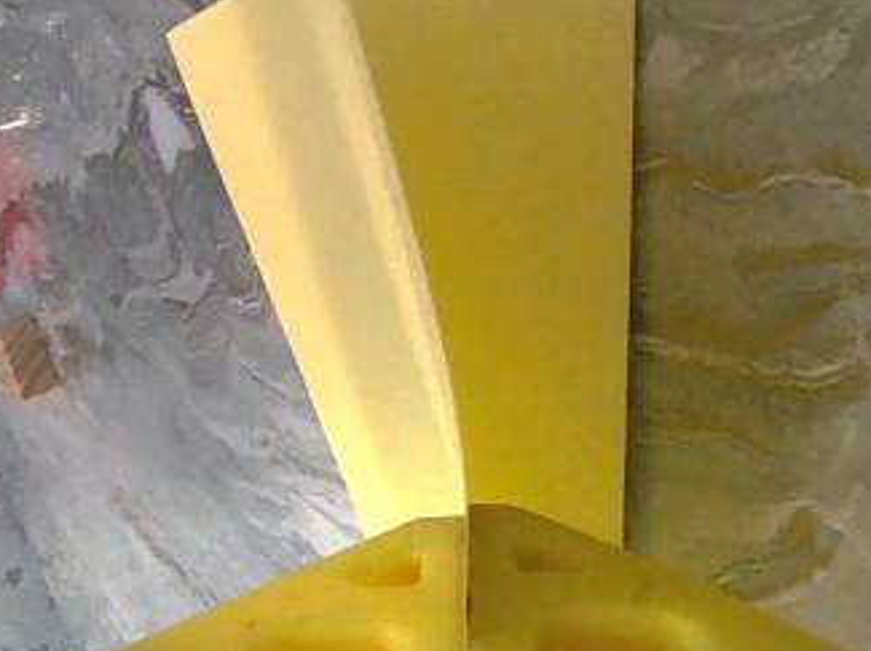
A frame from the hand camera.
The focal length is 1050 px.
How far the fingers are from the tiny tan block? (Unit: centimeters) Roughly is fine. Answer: 34
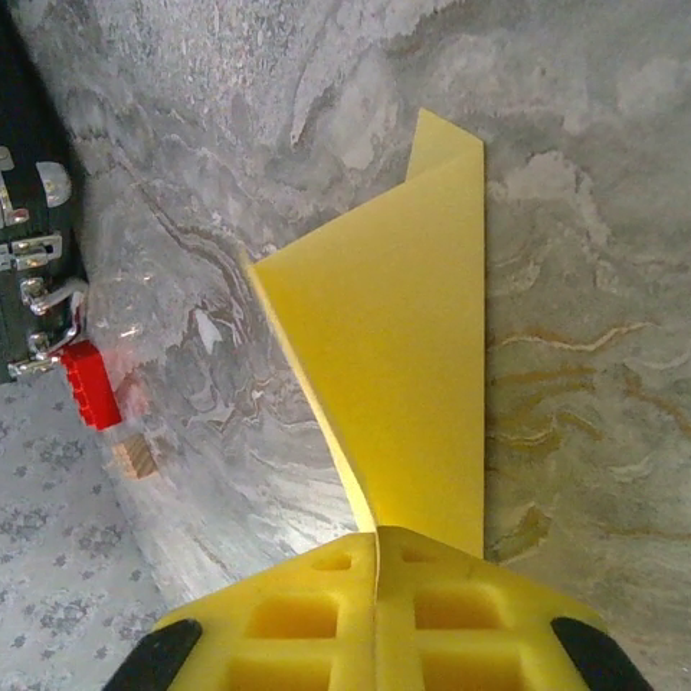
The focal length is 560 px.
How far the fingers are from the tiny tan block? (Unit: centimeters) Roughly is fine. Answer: 35
